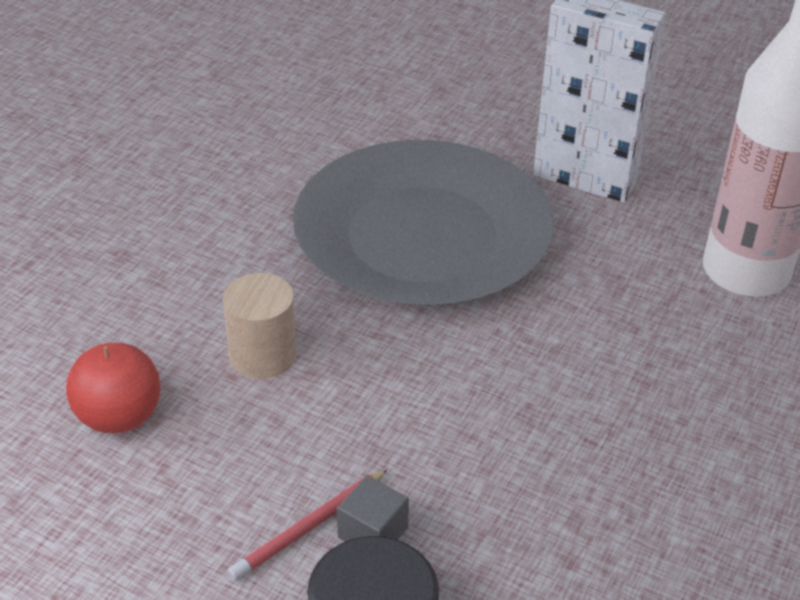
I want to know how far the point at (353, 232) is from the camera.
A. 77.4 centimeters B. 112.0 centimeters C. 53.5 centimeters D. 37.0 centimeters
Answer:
B.
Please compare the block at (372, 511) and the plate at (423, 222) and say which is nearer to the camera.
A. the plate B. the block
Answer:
B.
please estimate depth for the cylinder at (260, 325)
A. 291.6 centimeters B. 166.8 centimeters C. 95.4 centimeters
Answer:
C.
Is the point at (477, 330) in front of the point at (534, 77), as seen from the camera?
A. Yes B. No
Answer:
A.
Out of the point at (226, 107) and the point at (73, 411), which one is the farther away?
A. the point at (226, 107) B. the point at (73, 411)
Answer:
A.
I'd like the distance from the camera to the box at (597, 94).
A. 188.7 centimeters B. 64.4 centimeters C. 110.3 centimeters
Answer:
C.
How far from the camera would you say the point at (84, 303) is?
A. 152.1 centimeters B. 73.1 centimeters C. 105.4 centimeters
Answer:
C.
